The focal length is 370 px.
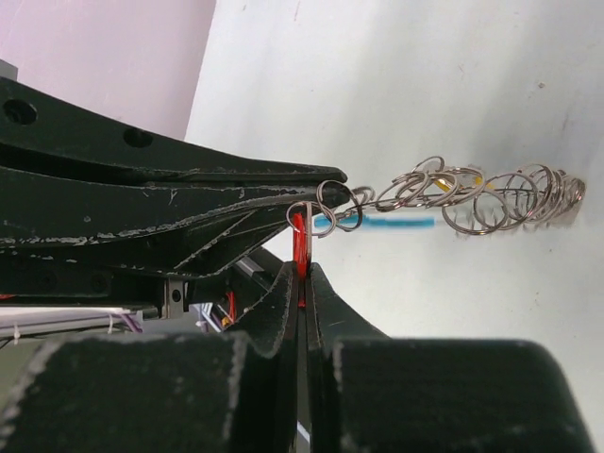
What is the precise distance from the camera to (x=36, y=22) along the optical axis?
550 millimetres

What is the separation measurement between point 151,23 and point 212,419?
76.8cm

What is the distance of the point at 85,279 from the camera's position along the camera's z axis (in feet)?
0.460

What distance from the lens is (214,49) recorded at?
2.135ft

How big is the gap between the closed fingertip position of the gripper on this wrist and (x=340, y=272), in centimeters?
26.6

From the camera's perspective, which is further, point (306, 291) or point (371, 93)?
point (371, 93)

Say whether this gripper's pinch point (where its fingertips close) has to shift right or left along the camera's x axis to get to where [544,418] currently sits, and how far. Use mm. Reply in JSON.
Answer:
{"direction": "right", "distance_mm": 21}

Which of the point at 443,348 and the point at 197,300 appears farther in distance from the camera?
the point at 197,300

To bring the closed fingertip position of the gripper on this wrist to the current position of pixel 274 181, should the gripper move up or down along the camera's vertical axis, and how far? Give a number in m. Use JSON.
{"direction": "up", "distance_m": 0.036}

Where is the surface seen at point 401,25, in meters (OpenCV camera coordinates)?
(0.097, -0.209, 0.374)

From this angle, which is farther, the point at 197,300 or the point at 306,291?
the point at 197,300

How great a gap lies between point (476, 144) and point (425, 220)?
78 millimetres

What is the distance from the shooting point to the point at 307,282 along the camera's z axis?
4.71 inches

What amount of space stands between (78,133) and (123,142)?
14 millimetres

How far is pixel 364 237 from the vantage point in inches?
15.36

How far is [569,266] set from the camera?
0.258 meters

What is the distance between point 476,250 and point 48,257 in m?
0.293

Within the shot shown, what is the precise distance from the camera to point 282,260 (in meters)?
0.483

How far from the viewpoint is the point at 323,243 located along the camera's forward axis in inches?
17.00

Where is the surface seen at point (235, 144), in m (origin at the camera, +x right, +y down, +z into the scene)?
(-0.112, -0.133, 0.583)

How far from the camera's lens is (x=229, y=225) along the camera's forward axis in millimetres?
159

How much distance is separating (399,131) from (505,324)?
20.0 centimetres

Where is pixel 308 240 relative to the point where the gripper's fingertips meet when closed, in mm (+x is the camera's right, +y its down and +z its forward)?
(2, -13, -16)

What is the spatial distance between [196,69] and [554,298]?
2.314 ft

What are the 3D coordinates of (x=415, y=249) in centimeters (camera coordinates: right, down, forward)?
(10.3, 1.9, 34.7)

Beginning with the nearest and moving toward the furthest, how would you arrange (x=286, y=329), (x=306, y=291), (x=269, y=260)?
(x=286, y=329) → (x=306, y=291) → (x=269, y=260)

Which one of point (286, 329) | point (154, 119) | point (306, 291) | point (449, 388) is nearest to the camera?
point (449, 388)
